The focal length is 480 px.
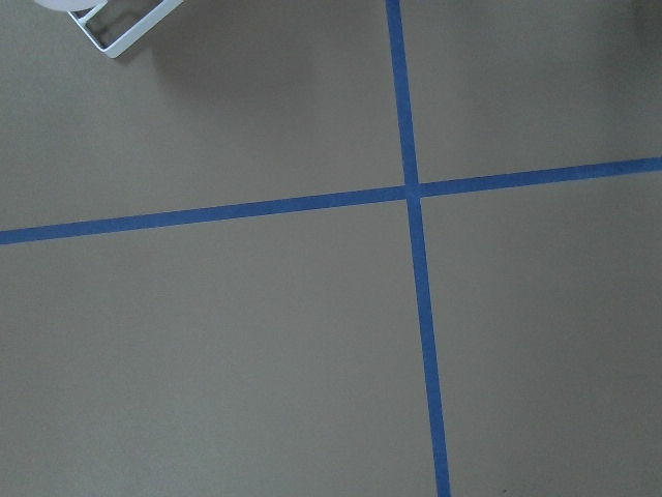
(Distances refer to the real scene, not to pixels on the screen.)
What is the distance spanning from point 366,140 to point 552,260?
0.161 m

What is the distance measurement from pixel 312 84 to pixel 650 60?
242 mm

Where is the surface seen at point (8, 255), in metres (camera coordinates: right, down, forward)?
(-0.242, 0.003, 0.360)

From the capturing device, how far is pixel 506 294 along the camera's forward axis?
35.2 cm

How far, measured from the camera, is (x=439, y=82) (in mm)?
346

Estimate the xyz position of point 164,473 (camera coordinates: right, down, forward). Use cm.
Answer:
(-12.7, 16.9, 36.5)

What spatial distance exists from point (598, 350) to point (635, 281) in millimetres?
57

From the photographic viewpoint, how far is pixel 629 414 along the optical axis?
1.163 ft

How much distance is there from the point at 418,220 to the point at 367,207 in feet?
0.125

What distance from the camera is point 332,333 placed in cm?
35.7

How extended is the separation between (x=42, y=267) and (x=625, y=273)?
16.93 inches

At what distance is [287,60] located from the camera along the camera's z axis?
0.348 m

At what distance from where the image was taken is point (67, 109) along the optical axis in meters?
0.353

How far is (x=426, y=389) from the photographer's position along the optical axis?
357mm

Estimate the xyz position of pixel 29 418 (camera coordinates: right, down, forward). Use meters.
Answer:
(-0.231, 0.128, 0.366)

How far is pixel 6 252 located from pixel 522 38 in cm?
41.0

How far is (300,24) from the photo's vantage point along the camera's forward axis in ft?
1.136

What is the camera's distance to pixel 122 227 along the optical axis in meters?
0.357
